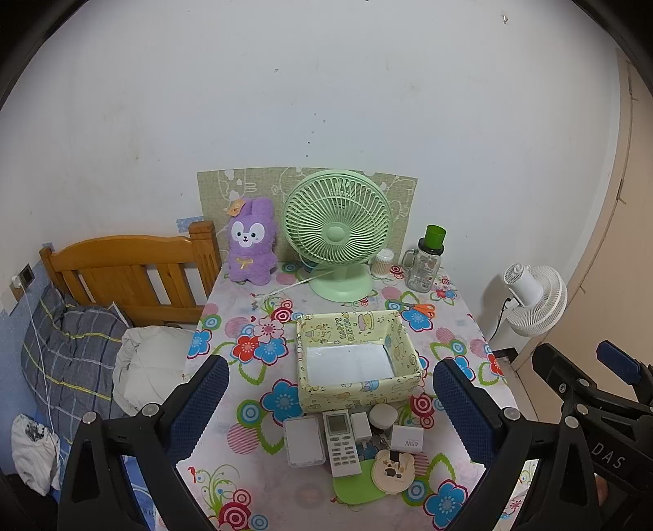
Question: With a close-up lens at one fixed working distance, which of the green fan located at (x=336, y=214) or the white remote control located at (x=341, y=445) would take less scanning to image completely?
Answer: the white remote control

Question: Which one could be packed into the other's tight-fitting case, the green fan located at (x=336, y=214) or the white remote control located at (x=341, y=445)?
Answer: the white remote control

